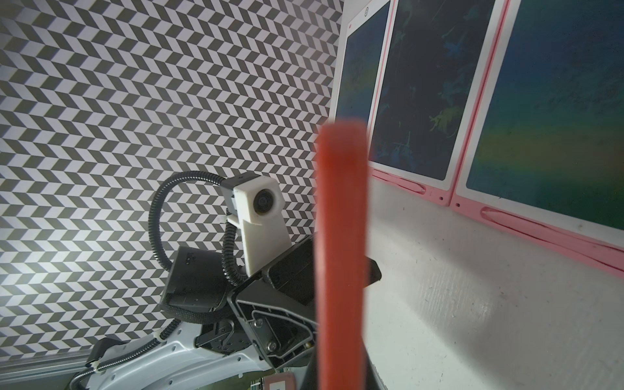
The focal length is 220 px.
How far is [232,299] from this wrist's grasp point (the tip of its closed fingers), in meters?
0.103

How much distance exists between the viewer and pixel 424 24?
10.37 inches

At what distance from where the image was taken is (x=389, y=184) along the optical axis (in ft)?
1.023

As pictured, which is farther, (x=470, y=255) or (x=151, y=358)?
(x=151, y=358)

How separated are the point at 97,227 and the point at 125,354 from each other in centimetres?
36.7

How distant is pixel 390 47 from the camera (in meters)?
0.321

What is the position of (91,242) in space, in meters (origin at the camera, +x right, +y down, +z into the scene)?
(-0.548, 0.095, 0.524)

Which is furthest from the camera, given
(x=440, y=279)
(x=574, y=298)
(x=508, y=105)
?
(x=440, y=279)

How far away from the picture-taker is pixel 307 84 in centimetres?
58.9

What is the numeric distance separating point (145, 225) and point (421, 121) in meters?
0.651

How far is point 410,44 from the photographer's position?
0.283m

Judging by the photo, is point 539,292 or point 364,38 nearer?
point 539,292

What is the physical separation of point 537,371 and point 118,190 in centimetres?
73.3

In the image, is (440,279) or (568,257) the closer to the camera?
(568,257)

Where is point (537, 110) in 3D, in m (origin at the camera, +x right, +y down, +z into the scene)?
(0.156, -0.060, 0.156)

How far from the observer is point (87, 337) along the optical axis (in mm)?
578

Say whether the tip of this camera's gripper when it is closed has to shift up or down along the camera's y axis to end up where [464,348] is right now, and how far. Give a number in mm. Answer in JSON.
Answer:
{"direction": "down", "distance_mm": 83}

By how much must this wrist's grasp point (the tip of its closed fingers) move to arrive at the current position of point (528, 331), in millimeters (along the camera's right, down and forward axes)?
(155, 42, 67)

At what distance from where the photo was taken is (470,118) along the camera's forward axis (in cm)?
20.4

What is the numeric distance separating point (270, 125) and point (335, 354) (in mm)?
591

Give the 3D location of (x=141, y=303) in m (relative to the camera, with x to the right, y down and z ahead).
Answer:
(-0.488, 0.265, 0.600)

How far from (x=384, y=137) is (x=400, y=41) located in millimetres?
121

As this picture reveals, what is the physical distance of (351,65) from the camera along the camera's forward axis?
456mm

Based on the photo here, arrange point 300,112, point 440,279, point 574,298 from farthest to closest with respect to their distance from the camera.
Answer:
point 300,112
point 440,279
point 574,298

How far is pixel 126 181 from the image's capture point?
51.1 centimetres

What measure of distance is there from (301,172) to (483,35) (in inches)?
19.96

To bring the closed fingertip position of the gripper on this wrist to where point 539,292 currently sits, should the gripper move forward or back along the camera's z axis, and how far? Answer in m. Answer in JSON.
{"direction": "forward", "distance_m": 0.061}
